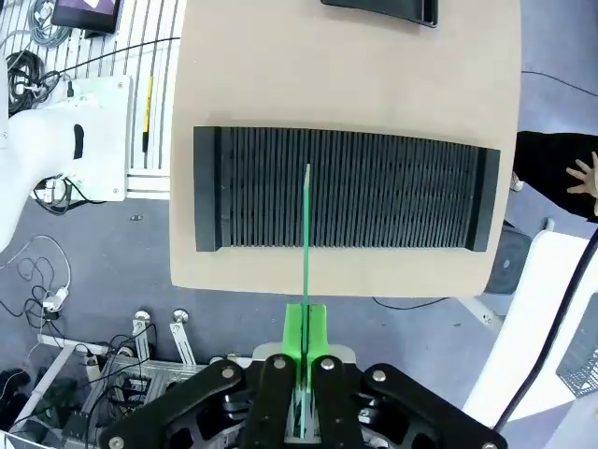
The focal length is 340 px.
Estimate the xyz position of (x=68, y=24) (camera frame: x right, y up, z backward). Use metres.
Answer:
(-0.418, 0.381, -0.417)

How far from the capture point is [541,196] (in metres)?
1.591

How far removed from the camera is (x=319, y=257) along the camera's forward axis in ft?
1.788

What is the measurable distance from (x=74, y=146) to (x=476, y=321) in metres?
2.026

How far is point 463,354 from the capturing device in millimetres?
1802

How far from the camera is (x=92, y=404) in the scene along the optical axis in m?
1.170

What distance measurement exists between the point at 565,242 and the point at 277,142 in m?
0.694

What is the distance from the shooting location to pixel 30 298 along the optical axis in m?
1.444

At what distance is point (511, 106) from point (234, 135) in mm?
499

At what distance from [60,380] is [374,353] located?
1.958 metres

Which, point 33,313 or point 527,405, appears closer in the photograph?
point 527,405

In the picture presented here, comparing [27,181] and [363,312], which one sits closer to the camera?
[27,181]

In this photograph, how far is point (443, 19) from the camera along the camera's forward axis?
0.447 meters

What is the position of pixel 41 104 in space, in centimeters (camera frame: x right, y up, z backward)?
(-54.0, 27.3, -51.7)

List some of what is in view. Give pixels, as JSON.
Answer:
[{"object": "BCB", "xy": [306, 225]}]

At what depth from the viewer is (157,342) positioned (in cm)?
158.7

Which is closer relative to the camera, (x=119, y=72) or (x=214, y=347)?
(x=119, y=72)

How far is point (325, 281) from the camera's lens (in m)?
0.560
